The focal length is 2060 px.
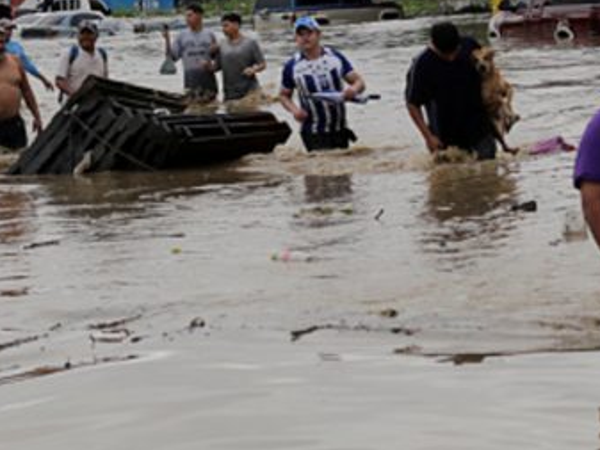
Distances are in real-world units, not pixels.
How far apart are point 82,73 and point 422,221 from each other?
887cm

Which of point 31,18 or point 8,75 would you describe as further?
point 31,18

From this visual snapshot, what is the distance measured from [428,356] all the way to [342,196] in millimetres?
7225

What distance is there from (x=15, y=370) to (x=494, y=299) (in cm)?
271

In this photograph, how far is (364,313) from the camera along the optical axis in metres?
9.83

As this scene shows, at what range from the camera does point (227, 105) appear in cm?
2142

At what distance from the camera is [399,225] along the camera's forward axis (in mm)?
13611

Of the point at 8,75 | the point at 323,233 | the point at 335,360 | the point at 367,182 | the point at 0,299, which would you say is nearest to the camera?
the point at 335,360

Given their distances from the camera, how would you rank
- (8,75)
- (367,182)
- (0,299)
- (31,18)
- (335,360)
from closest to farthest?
1. (335,360)
2. (0,299)
3. (367,182)
4. (8,75)
5. (31,18)

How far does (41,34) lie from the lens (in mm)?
56047

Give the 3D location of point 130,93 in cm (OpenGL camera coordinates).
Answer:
(-158, 123, -1918)

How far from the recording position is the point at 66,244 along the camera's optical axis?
13696 millimetres

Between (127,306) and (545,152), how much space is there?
24.4 feet

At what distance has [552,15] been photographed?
3669 centimetres

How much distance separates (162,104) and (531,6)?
64.0 ft

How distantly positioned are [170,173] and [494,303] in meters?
8.43

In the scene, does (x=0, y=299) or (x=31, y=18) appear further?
(x=31, y=18)

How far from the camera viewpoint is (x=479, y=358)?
8.33 m

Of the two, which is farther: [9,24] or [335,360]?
[9,24]

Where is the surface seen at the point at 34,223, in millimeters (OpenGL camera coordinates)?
(-1935, 13, -15041)

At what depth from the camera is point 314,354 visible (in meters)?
8.60

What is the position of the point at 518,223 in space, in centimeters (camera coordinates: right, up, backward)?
(141, 1, -1332)

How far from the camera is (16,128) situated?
20.5 m
